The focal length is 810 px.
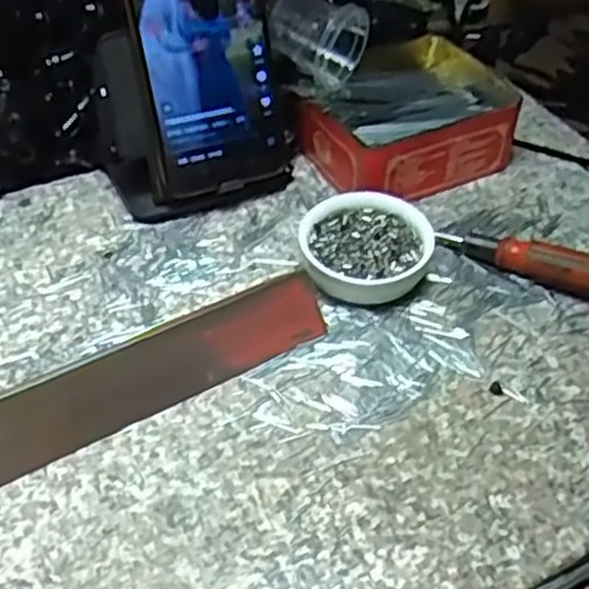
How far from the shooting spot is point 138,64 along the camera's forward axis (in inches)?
17.62

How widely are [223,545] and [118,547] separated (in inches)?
1.72

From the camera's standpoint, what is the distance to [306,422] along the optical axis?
0.384m

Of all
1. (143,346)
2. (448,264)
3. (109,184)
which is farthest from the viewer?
(109,184)

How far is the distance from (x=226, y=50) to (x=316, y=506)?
0.261 meters

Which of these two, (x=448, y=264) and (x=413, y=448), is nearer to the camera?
(x=413, y=448)

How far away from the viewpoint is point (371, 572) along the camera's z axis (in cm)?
32.8

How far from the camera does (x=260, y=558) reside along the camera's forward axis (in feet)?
1.089

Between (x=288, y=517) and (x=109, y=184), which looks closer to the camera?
(x=288, y=517)

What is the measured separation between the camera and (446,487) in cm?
35.7

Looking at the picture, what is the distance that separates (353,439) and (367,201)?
152 mm

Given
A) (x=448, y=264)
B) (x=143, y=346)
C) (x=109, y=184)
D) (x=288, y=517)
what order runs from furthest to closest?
(x=109, y=184) > (x=448, y=264) > (x=143, y=346) > (x=288, y=517)

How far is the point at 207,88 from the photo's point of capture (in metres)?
0.465

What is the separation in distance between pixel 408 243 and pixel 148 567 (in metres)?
0.221

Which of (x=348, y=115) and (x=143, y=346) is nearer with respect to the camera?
(x=143, y=346)

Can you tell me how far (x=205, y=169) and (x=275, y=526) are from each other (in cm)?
22.3

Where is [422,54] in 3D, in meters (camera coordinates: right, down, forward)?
(0.090, -0.168, 0.570)

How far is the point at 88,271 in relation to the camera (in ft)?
1.502

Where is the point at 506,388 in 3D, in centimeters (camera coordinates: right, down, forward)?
(10.6, 4.7, 39.9)

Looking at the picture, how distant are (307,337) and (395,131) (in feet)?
0.523

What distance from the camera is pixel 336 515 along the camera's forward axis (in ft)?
1.138

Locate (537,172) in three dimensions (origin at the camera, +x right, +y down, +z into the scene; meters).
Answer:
(0.162, -0.081, 0.535)

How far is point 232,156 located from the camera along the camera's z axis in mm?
481
